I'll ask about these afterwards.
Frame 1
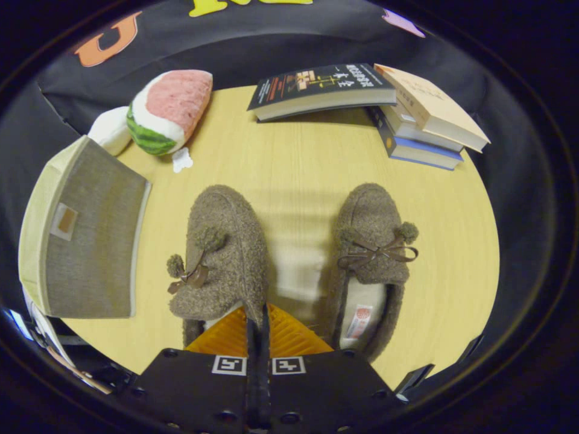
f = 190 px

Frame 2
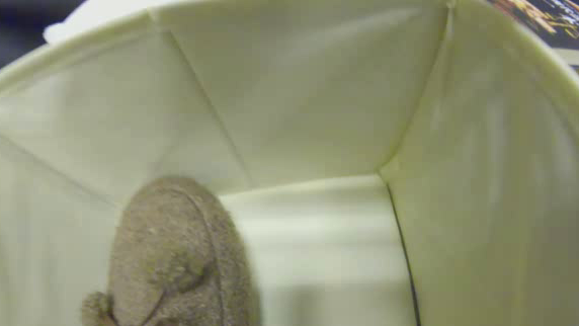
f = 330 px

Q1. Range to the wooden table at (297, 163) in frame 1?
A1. roughly 0.293 m

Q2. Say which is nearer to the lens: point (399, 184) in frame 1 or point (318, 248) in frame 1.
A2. point (318, 248) in frame 1

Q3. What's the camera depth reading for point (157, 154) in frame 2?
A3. roughly 0.157 m

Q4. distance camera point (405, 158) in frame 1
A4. roughly 0.293 m

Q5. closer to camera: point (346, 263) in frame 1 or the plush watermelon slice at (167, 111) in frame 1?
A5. point (346, 263) in frame 1

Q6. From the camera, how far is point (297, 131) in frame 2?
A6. roughly 0.163 m

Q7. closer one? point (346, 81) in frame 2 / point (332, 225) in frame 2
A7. point (346, 81) in frame 2

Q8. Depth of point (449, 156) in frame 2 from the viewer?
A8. roughly 0.131 m

